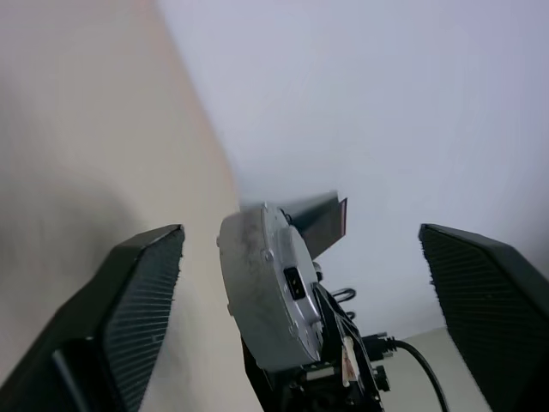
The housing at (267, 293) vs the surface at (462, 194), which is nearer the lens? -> Going with the housing at (267, 293).
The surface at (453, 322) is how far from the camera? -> 8.6 cm or so.
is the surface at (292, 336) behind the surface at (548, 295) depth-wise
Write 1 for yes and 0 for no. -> 1
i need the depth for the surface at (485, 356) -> It's 7.4 cm away.
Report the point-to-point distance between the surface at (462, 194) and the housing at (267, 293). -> ~88.8 cm
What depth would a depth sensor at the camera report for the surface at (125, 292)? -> The depth is 6.4 cm.
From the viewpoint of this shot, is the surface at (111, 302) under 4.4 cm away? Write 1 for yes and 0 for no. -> 0
